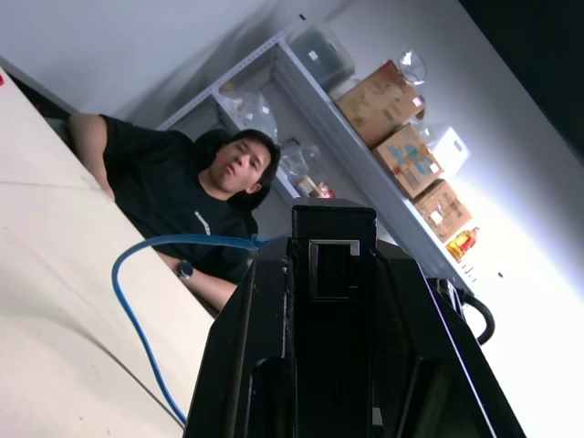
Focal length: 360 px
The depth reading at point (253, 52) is 1335 millimeters.
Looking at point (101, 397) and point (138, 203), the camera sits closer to point (101, 397).
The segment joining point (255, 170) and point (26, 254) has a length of 861 millimeters.
